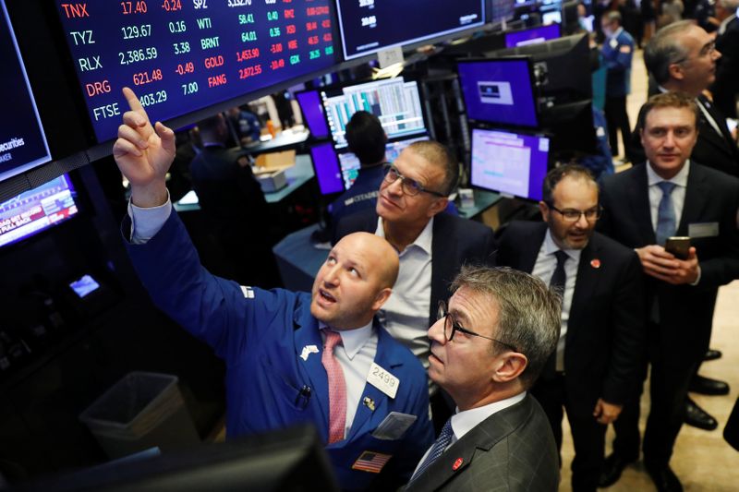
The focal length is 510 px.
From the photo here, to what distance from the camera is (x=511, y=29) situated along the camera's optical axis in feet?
18.2

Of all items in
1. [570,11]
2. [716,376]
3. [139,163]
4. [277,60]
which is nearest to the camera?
[139,163]

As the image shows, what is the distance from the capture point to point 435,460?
4.55ft

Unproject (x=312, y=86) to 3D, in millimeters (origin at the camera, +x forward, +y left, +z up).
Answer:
(4406, 486, 1367)

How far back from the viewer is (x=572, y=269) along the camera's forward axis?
2.11 metres

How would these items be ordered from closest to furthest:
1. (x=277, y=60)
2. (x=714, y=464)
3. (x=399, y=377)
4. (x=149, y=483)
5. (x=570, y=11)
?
(x=149, y=483) → (x=399, y=377) → (x=277, y=60) → (x=714, y=464) → (x=570, y=11)

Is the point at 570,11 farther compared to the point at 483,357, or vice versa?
the point at 570,11

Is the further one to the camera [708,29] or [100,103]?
[708,29]

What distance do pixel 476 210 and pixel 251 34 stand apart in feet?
6.47

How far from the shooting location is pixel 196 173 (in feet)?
14.1

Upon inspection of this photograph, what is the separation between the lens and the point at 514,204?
409cm

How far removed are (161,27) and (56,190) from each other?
1493mm

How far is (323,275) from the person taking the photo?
1.79m

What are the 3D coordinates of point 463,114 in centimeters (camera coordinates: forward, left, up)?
(353, -64, 90)

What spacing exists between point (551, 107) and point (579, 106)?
0.59ft

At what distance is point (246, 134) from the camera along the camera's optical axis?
5.46 m

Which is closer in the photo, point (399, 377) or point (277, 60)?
point (399, 377)

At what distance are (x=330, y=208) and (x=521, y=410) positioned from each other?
8.67ft

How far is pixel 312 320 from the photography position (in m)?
1.81

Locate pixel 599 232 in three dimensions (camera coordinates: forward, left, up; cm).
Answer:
(245, -110, 7)

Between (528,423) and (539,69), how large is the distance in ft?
8.95

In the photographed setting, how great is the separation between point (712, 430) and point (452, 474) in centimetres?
242

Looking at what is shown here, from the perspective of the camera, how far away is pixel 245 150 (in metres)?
4.42
